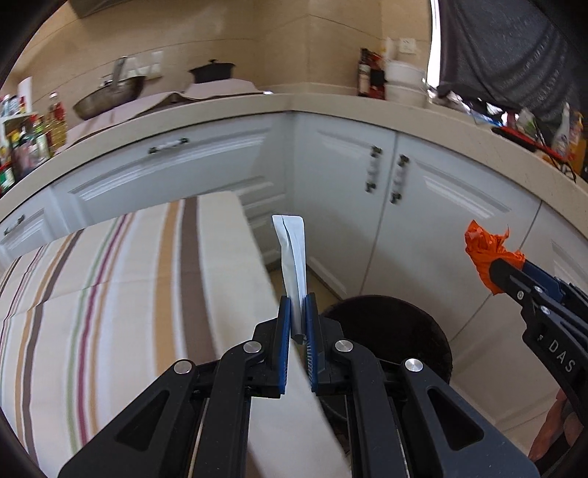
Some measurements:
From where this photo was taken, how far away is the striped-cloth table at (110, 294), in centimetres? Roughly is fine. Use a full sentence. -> From where the picture was taken, the striped-cloth table at (110, 294) is about 20 centimetres away.
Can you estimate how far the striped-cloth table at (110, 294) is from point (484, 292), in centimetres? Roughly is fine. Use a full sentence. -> The straight-line distance between point (484, 292) and the striped-cloth table at (110, 294) is 66 centimetres.
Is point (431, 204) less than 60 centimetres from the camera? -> Yes
